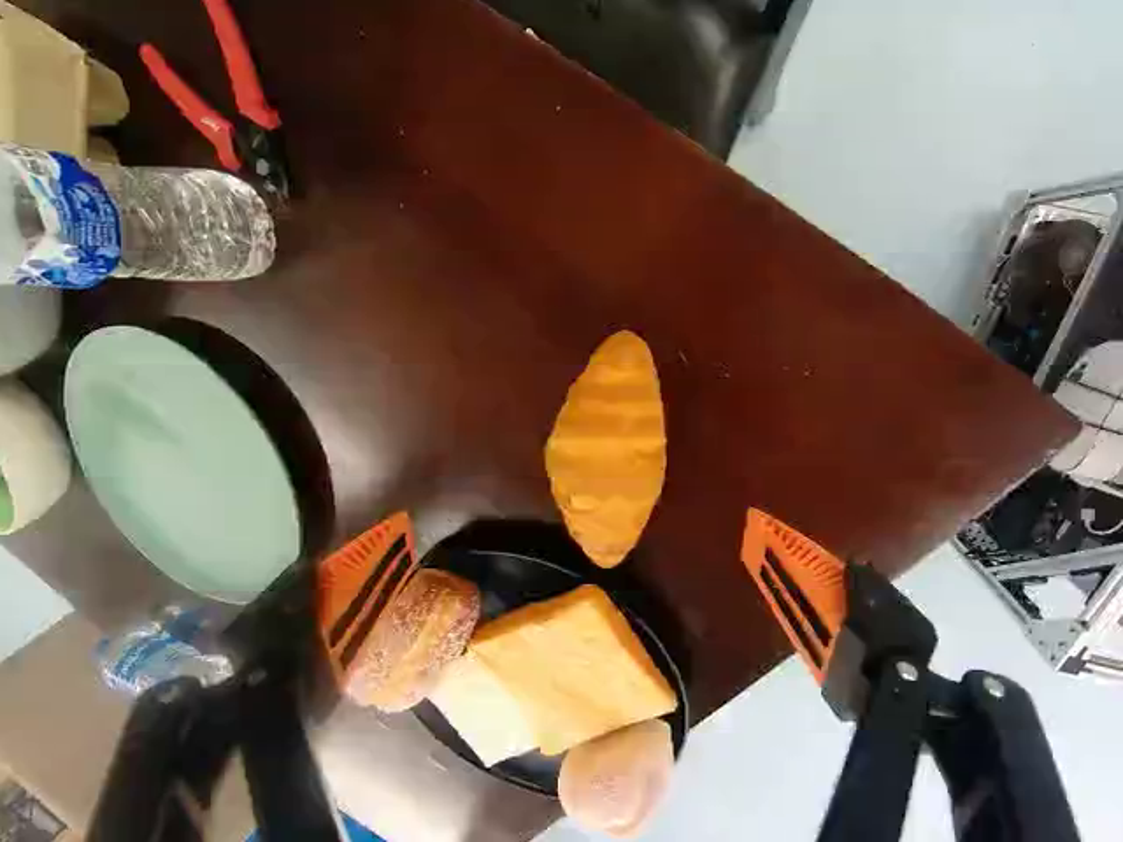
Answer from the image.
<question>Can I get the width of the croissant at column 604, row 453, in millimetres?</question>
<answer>It measures about 65 millimetres.</answer>
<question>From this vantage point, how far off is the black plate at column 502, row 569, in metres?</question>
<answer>It's about 0.306 metres away.</answer>
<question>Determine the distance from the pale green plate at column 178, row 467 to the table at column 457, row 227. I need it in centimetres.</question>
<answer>Just about 34.5 centimetres.</answer>
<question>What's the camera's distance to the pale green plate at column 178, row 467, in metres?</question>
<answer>Depth: 0.363 metres.</answer>
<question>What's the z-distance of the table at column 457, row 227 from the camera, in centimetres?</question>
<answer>23.5 centimetres or so.</answer>
